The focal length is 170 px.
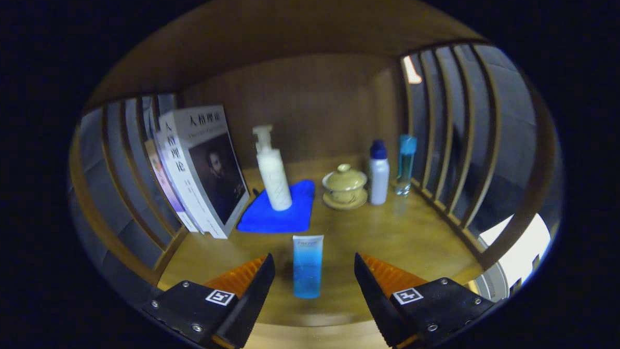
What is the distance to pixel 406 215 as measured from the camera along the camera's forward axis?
27.0cm

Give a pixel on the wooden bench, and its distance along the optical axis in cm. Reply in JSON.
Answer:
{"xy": [402, 241], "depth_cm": 21.6}

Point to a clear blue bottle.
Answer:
(406,163)

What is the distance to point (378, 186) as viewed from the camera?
0.965 ft

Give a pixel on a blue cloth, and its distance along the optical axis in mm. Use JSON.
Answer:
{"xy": [282, 210], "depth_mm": 311}

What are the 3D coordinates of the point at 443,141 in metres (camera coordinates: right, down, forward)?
(0.225, -0.070, 0.219)

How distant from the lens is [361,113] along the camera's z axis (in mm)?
343

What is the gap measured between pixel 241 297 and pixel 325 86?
39.1 cm

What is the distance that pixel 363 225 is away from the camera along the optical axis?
269mm

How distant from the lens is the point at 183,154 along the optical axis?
0.195m

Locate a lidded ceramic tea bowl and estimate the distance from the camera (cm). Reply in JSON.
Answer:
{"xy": [345, 187], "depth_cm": 29.1}

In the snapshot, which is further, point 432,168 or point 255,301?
point 432,168

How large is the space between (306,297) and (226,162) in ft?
1.026

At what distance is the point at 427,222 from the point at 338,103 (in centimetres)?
32.3

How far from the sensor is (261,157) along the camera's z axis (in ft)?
0.926

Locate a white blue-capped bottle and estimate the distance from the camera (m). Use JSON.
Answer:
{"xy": [378, 174], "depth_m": 0.282}

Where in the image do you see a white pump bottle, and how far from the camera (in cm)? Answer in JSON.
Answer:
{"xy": [273, 171], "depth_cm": 29.0}

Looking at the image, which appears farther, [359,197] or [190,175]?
[359,197]

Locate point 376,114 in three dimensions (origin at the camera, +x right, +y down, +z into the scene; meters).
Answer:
(0.149, -0.158, 0.343)

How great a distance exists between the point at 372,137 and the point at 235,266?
40.4cm

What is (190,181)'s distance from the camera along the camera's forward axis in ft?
0.705

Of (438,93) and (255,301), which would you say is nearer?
(255,301)

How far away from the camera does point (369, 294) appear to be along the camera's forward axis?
0.082 meters
